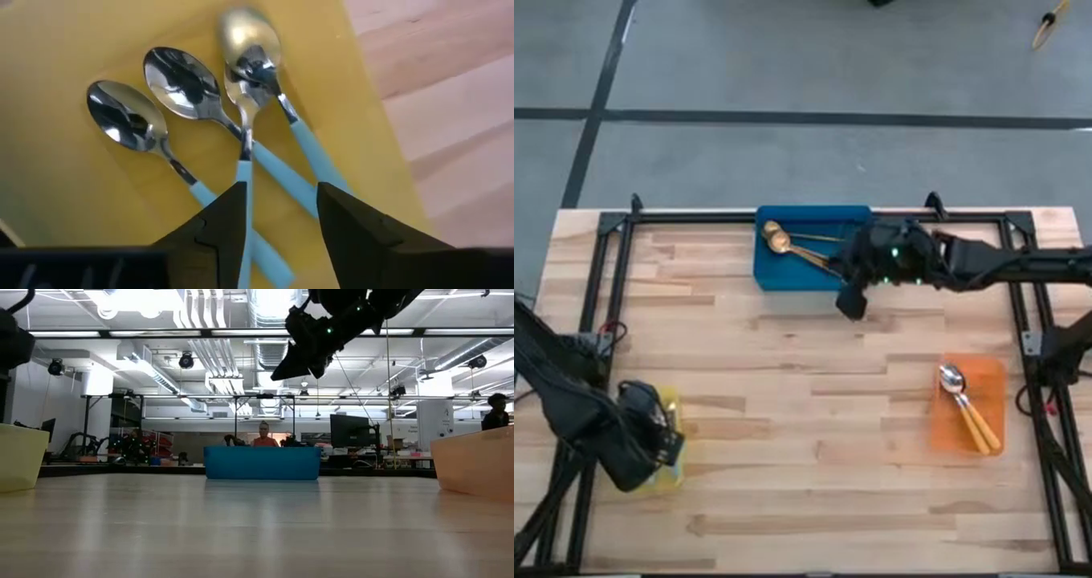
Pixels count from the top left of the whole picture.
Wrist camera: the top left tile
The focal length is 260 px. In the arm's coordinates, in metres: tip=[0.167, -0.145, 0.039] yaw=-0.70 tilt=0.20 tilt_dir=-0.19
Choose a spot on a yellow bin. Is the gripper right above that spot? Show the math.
Yellow bin: at (72, 210)
Where the gripper would land: (264, 162)
Offset right in the image ≈ -0.109 m
Offset up in the image ≈ -0.024 m
Image right, in the arm's axes = (cos(yaw), sin(yaw)) = (cos(-0.70), sin(-0.70)) = (0.765, -0.644)
Image up, in the arm's axes = (-sin(yaw), cos(yaw)) = (0.644, 0.765)
Move = offset right · image right + offset up · image up = -0.109 · (0.765, -0.644) + (-0.024) · (0.644, 0.765) = (-0.099, 0.052) m
Target = tip + move = (0.167, -0.145) + (-0.099, 0.052) = (0.068, -0.093) m
Distance to move = √((-0.099)² + 0.052²) = 0.112 m
Lined up (within 0.02 m)? 0.112 ≥ 0.02, so no
